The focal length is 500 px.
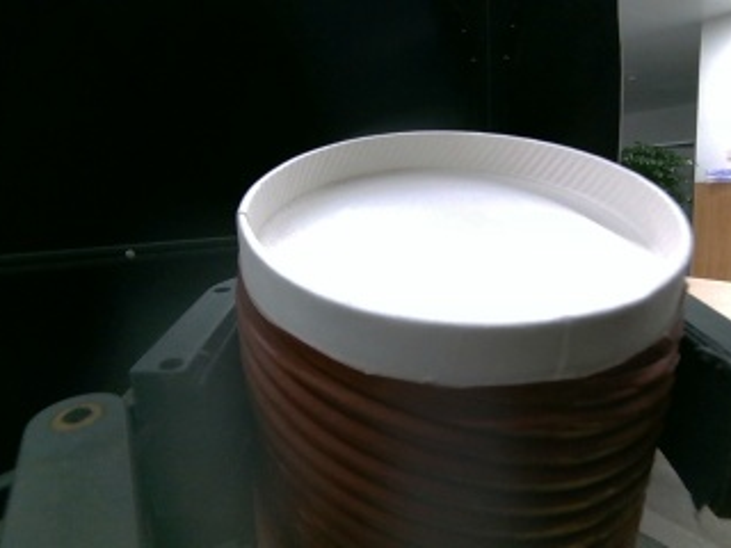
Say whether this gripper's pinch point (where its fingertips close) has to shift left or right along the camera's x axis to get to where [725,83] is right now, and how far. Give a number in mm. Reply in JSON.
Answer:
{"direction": "right", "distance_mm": 2818}

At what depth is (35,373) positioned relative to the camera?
110.1 centimetres

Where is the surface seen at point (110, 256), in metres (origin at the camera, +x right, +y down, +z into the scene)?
(-0.563, -0.038, 1.132)

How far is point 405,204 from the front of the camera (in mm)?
93

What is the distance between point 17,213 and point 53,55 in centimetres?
33.0

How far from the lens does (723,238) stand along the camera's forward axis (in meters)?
3.55

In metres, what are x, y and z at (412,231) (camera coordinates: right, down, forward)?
(0.008, -0.007, 0.086)

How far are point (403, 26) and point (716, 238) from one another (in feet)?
11.23

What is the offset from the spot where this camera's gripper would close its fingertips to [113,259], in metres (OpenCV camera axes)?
(-0.576, -0.040, 1.025)

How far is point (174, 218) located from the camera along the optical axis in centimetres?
118.8

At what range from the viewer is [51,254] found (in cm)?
108.3

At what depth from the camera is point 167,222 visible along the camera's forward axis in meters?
1.18

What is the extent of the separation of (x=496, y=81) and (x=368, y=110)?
385 millimetres

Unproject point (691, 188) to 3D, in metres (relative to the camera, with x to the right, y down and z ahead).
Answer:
(2.674, -0.705, 3.901)

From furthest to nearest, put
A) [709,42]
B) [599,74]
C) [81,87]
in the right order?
[709,42] > [599,74] > [81,87]

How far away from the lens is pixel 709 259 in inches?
143.00

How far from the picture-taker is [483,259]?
0.261 feet

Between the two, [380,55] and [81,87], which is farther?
[380,55]

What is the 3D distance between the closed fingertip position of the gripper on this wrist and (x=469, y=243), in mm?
31

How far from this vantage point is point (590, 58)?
1.22 metres

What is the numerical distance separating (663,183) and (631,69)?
3.700 ft

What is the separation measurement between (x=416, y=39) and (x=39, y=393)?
1275mm

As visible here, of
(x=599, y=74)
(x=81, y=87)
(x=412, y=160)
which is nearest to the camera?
(x=412, y=160)

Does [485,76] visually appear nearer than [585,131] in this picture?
No

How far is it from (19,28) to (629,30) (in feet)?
14.96

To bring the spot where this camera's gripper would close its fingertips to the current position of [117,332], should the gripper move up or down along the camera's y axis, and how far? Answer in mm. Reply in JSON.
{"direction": "down", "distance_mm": 126}
